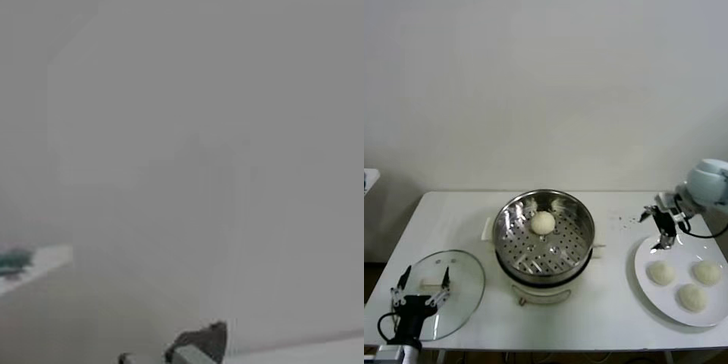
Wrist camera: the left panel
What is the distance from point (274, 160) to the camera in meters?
0.682

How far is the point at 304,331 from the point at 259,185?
0.213 metres

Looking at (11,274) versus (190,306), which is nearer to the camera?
(11,274)

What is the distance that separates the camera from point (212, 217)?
719 millimetres

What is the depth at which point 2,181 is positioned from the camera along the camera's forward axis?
0.809 metres

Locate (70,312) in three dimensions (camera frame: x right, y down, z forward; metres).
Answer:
(-0.157, 0.191, 0.804)

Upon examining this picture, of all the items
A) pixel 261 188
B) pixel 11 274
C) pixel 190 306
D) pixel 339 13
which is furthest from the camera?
pixel 190 306

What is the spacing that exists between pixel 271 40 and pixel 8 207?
44.0 centimetres

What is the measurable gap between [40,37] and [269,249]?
0.417 metres

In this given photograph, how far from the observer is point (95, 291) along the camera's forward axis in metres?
0.787

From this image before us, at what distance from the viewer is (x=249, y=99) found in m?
0.683

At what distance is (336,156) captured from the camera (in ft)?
2.150

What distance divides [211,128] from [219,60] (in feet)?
0.289

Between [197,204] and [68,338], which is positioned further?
[68,338]

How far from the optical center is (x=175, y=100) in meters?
0.715

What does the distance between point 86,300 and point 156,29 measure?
391 mm

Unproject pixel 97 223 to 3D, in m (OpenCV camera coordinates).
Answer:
(-0.113, 0.059, 0.773)

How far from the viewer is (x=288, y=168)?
67.8 cm

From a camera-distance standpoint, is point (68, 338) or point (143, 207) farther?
point (68, 338)

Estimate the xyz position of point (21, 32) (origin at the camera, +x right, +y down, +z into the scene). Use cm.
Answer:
(-20.6, -19.8, 77.1)

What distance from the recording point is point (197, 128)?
0.710 metres

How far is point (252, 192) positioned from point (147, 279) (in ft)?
0.647

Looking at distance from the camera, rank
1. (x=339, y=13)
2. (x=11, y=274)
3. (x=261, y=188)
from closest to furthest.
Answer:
(x=11, y=274)
(x=339, y=13)
(x=261, y=188)
